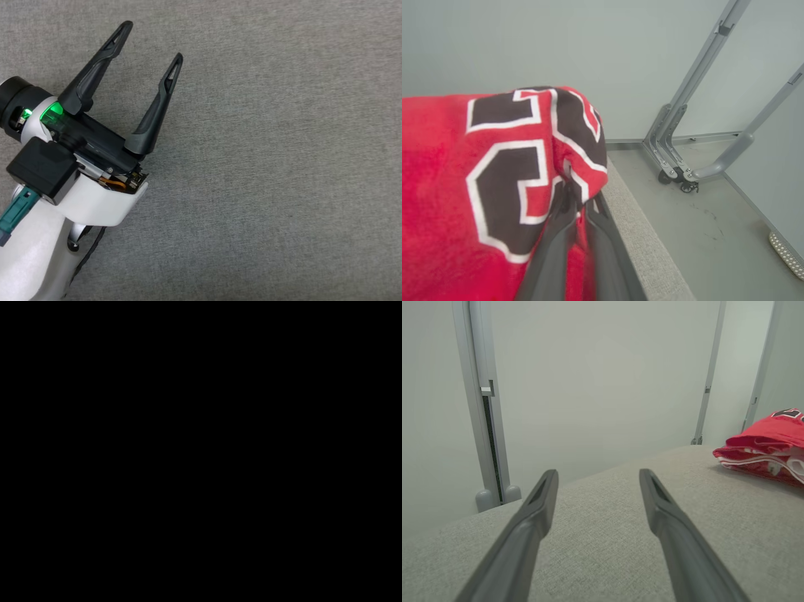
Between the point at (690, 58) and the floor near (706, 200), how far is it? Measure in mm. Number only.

499

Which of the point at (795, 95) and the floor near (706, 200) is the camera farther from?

floor near (706, 200)

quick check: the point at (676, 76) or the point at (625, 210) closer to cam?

point at (625, 210)

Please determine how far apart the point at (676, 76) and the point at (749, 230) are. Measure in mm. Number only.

591

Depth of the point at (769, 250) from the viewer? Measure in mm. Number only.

727

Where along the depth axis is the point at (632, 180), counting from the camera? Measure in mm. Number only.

766

